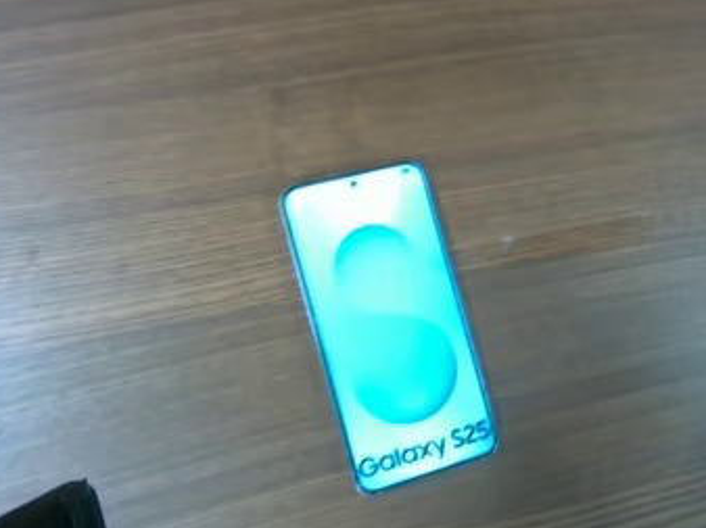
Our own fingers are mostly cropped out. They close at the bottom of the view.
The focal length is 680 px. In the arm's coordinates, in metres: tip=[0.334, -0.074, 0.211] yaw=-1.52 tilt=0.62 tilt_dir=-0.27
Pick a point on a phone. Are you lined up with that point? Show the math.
Phone: pixel (391, 330)
Where the gripper would land, going straight down: (329, 413)
Offset right in the picture ≈ 0.027 m
Offset up in the picture ≈ 0.039 m
Picture right, in the arm's axes = (cos(yaw), sin(yaw)) = (cos(-1.52), sin(-1.52)) = (0.051, -0.999)
Picture up, in the arm's axes = (-sin(yaw), cos(yaw)) = (0.999, 0.051)
Move = offset right × picture right + offset up × picture up = 0.027 × (0.051, -0.999) + 0.039 × (0.999, 0.051) = (0.040, -0.025) m
Goal = tip + move = (0.334, -0.074) + (0.040, -0.025) = (0.374, -0.099) m
Distance to move = √(0.040² + (-0.025)²) = 0.047 m
Lined up (within 0.02 m)? 0.047 ≥ 0.02, so no
